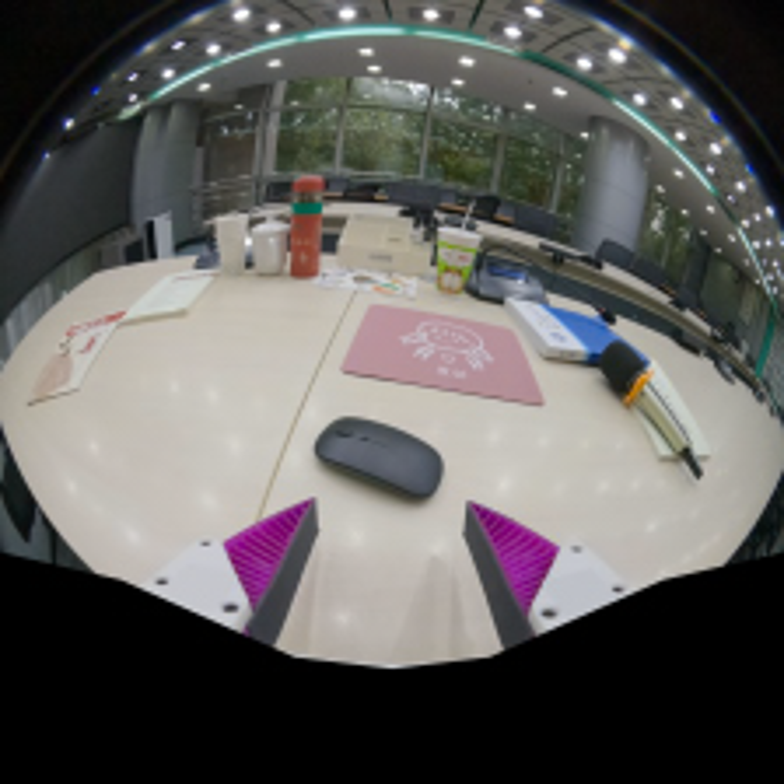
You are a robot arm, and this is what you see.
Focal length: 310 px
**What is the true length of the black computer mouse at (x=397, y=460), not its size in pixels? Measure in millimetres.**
105

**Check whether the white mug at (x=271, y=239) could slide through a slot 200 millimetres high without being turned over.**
yep

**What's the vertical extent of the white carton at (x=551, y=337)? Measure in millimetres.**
27

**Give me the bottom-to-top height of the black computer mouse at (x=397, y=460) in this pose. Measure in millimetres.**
21

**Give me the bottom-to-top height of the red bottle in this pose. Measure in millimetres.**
210

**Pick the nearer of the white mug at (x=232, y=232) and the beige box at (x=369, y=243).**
white mug

